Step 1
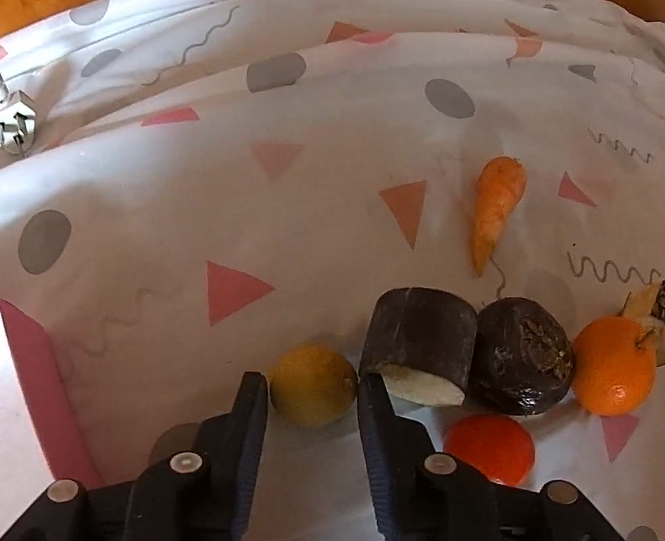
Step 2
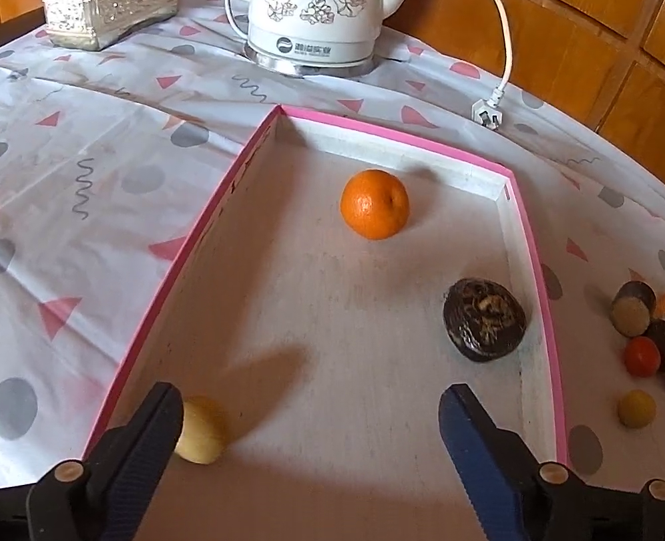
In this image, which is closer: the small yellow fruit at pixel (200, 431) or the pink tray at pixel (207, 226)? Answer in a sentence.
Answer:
Depth-wise, of the small yellow fruit at pixel (200, 431) and the pink tray at pixel (207, 226), the nearer is the small yellow fruit.
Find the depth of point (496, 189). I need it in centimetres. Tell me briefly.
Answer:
Along the camera's viewing axis, point (496, 189) is 29.5 cm out.
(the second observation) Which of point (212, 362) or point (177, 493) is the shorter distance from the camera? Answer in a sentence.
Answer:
Looking at point (212, 362) and point (177, 493), the camera sits closer to point (177, 493).
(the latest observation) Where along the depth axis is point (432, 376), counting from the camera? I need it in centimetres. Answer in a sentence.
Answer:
The estimated depth of point (432, 376) from the camera is 19.4 cm.
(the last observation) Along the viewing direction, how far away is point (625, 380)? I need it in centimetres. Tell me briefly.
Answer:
Measured from the camera, point (625, 380) is 22.4 cm away.
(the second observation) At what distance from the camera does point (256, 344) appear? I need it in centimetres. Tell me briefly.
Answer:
Measured from the camera, point (256, 344) is 18.8 cm away.
